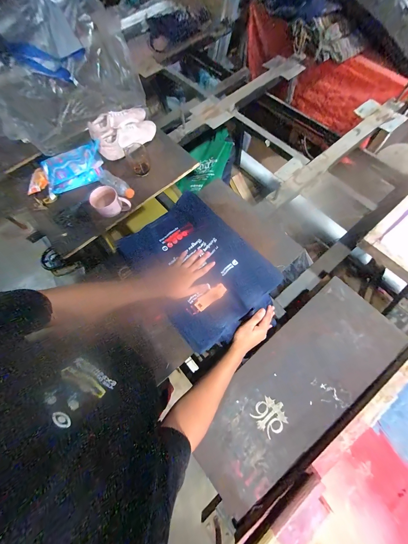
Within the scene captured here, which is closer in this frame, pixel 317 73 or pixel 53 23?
pixel 53 23

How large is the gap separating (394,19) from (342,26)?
26.8 cm

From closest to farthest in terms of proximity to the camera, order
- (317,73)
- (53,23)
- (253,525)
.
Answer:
(253,525), (53,23), (317,73)

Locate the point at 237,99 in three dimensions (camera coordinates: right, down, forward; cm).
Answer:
(16.2, -82.5, 102.6)

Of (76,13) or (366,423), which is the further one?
(76,13)

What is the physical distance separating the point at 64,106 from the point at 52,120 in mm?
82

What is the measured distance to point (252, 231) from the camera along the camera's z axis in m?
0.767

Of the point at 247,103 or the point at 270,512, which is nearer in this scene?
the point at 270,512

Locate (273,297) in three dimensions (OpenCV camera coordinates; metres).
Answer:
(0.233, 0.085, 0.718)

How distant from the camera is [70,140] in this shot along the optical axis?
91.8cm

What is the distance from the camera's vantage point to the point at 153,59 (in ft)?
3.703

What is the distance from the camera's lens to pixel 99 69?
1034mm

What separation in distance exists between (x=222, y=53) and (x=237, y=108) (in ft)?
4.523

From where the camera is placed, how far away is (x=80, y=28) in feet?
3.206

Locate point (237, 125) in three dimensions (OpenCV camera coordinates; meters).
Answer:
(0.243, -1.056, 1.541)

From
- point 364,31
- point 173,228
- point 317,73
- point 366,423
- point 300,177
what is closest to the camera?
point 366,423

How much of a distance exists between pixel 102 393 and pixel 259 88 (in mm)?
1327

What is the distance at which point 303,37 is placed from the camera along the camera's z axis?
57.76 inches

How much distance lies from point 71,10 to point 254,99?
0.885 meters

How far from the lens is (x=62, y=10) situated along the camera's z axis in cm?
91.2

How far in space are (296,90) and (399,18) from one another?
56.3 cm

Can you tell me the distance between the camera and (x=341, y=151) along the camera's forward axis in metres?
0.865

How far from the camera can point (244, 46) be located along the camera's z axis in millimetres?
1842
